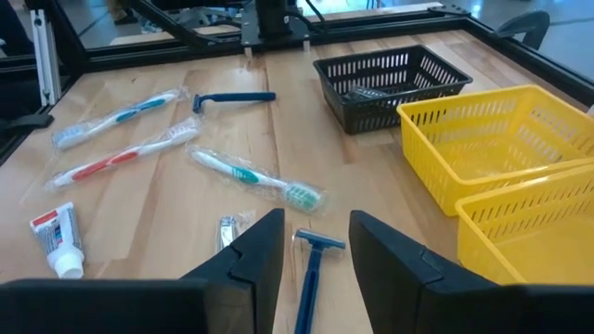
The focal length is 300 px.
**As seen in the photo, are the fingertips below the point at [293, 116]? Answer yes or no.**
Yes

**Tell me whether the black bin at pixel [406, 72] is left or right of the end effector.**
Right

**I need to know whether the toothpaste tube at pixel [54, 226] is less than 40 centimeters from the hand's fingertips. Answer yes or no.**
Yes

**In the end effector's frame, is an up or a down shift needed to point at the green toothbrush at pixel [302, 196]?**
Down

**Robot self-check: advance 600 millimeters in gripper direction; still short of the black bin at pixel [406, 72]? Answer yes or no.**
No

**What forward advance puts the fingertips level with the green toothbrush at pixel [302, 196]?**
6 inches

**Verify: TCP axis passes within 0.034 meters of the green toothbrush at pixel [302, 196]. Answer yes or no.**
No

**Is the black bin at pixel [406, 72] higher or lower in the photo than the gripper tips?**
Higher

